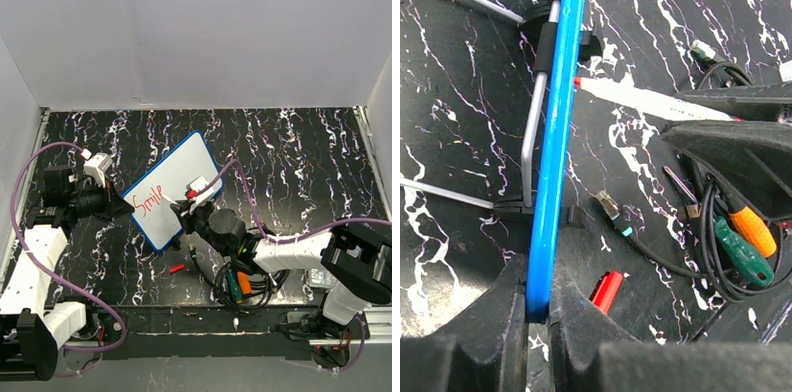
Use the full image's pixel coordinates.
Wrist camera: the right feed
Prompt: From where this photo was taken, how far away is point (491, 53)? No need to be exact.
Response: About 316 mm

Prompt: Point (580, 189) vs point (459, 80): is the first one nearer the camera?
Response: No

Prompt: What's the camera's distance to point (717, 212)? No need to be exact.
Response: About 430 mm

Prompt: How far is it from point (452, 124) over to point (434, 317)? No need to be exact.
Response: About 137 mm

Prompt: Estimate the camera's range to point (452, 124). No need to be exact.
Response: About 290 mm

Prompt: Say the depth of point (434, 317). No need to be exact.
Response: About 266 mm

